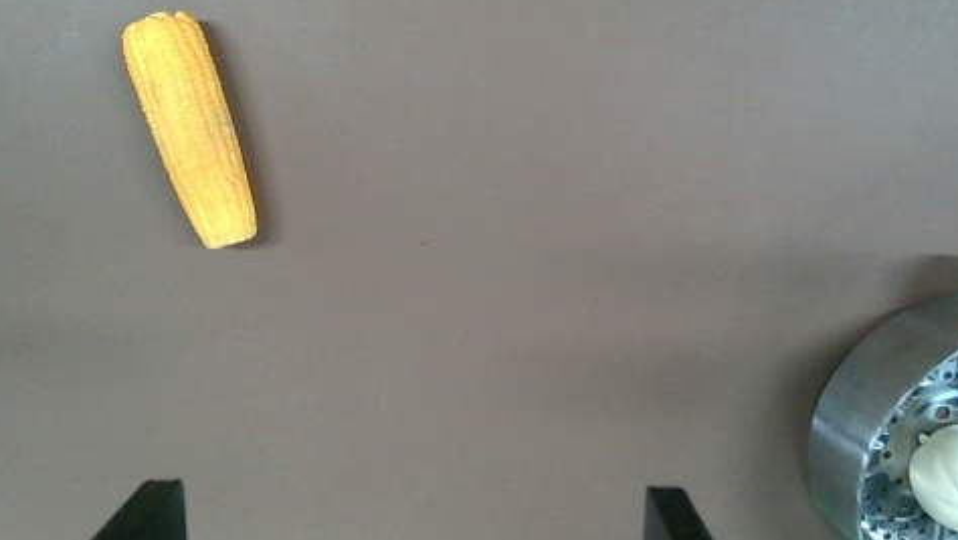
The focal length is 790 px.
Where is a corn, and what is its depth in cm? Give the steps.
Position in the image: (166, 49)
Edges: (152, 14), (235, 242)
Apparent size = √((235 - 152)² + (242 - 14)²) = 243 px
True size ≈ 15.3 cm
Depth = focal length · true size / apparent size = 790 · 15.3 / 243 = 49.7 cm
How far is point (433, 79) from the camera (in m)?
0.534
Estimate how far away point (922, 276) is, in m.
0.571
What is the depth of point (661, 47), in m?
0.535
